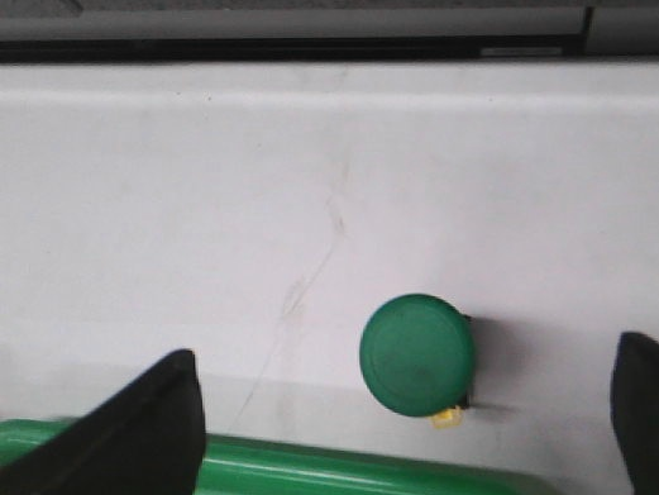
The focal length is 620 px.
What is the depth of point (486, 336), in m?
0.272
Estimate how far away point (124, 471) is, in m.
0.085
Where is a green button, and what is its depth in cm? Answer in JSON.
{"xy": [418, 350], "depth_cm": 19.9}
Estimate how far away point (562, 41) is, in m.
0.303
